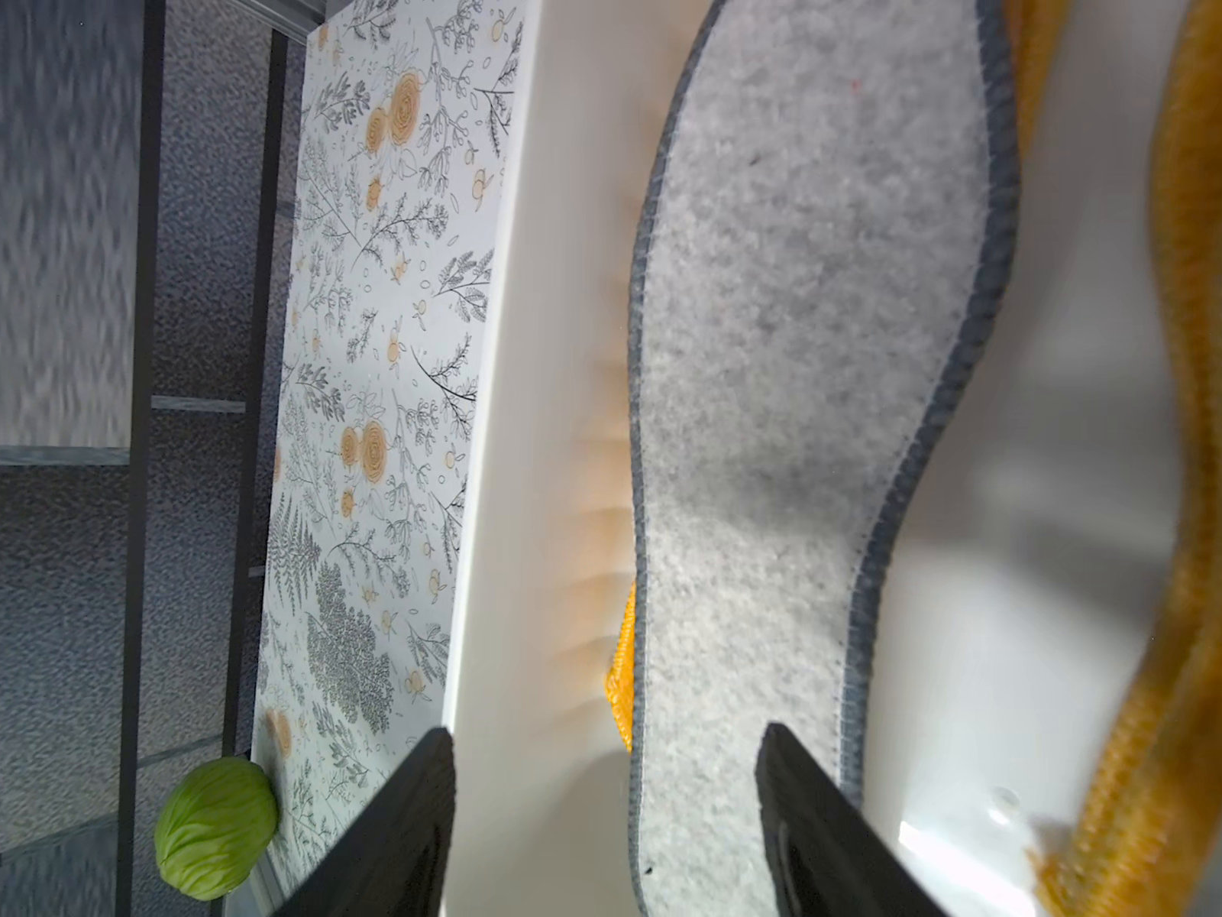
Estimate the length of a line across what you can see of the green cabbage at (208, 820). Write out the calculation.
Actual size ~ 9.2 cm
Opposite edges: (168, 796), (262, 854)
Apparent size = sqrt((262 - 168)**2 + (854 - 796)**2) = 110 px
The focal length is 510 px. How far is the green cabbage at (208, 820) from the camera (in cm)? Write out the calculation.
Distance = focal length * actual size / apparent size = 510 * 9.2 / 110 = 42.7 cm
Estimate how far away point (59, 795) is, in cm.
48.7
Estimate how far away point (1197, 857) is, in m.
0.088
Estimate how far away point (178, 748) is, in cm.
54.7
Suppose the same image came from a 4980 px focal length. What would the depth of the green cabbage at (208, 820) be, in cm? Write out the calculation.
Distance = focal length * actual size / apparent size = 4980 * 9.2 / 110 = 416.5 cm
